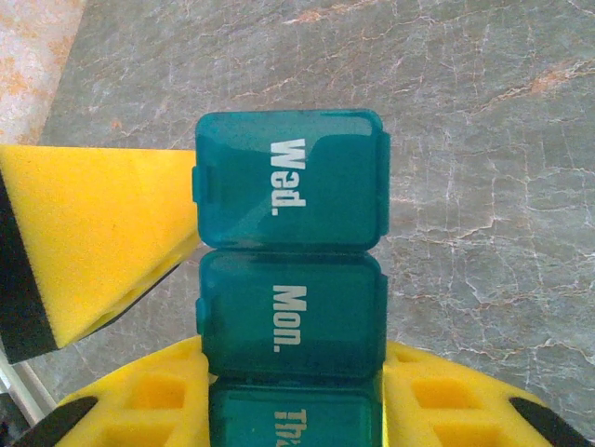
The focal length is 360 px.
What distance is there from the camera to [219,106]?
29.9 centimetres

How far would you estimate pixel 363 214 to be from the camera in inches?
2.85

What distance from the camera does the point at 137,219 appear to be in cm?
8.9

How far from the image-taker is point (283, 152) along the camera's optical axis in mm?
73

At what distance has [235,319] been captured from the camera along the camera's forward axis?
0.252ft

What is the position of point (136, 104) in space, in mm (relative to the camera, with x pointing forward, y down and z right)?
(367, -117, -168)

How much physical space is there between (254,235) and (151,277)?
0.04 metres

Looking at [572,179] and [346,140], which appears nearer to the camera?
[346,140]

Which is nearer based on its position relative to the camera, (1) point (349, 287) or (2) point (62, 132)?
(1) point (349, 287)

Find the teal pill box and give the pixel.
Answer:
(290, 242)

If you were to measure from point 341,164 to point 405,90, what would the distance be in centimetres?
16.7

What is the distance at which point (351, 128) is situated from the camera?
0.07 metres

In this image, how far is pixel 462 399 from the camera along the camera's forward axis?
7.0cm

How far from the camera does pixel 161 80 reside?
35.0cm

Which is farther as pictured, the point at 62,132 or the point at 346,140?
the point at 62,132

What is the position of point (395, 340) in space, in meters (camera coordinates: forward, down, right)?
(0.194, 0.064, 0.050)

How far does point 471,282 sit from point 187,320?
7.99 inches

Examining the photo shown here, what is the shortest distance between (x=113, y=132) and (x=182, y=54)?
4.49 inches
